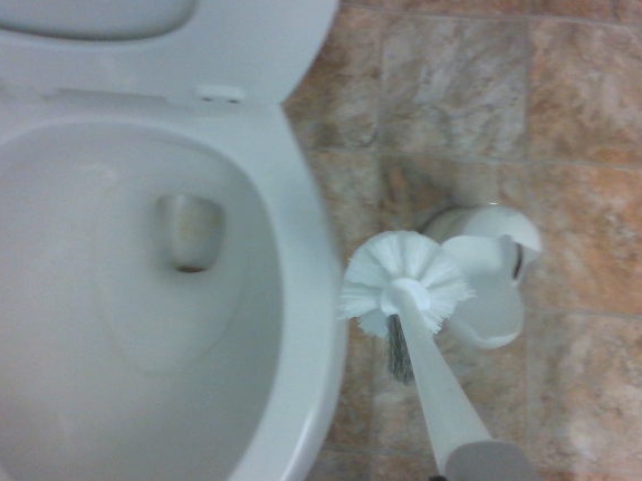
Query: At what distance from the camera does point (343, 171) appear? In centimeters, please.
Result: 92.1
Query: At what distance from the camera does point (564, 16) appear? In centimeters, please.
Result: 93.6
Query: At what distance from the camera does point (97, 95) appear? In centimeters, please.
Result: 54.2
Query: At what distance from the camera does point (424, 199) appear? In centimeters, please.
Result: 91.4
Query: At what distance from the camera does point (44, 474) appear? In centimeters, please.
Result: 58.4
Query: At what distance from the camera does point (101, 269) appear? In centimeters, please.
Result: 71.6
